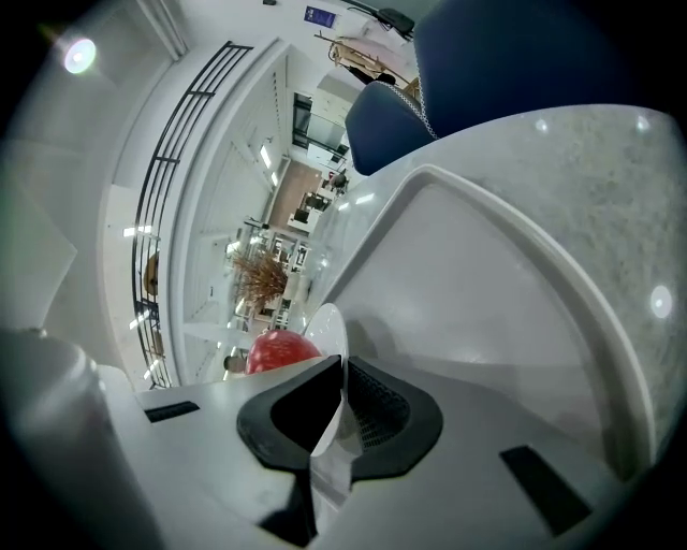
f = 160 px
Relative to the camera, the spot at (413, 197) is deeper than the spot at (456, 226) by 42 millimeters.
Between the spot at (261, 270) and the spot at (246, 332), the more distant from the lens is the spot at (246, 332).
From the lens, the spot at (491, 214) is about 68 millimeters away.
Of the spot at (265, 161) and the spot at (378, 139), the one farther from the camera is the spot at (265, 161).
